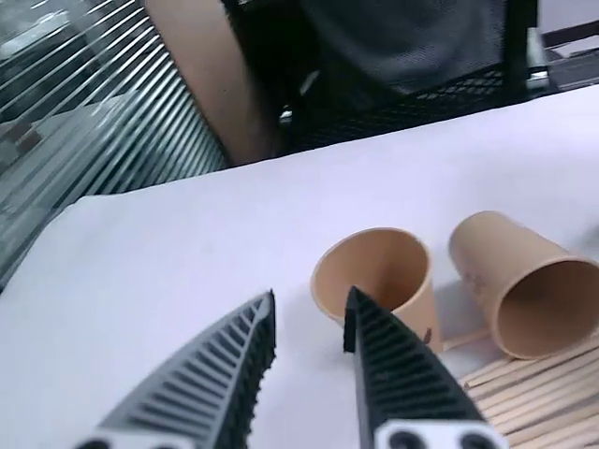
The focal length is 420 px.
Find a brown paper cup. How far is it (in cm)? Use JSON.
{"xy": [535, 290], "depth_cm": 29.6}
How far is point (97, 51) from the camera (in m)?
0.896
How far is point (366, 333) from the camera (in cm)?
11.3
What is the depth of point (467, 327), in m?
0.297
